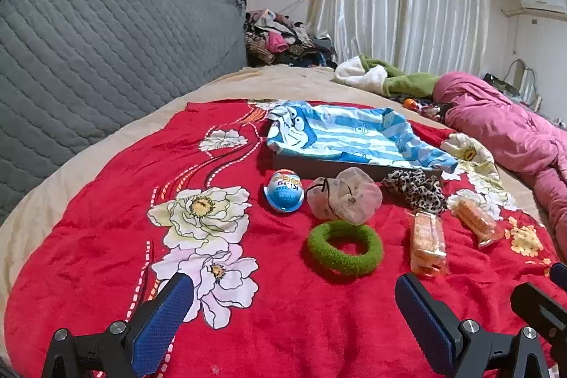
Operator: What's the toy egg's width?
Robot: About 4.6 centimetres.
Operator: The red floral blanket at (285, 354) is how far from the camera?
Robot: About 15.9 centimetres.
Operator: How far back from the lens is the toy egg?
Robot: About 28.6 centimetres.
